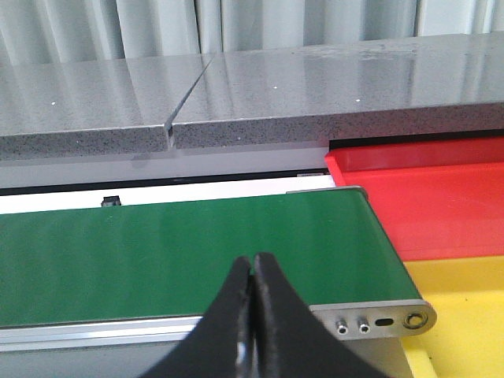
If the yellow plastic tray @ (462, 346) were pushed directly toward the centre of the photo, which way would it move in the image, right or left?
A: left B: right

A

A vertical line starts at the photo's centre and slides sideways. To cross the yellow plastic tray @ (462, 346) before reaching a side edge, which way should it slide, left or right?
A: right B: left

A

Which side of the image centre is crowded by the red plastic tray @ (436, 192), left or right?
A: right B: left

A

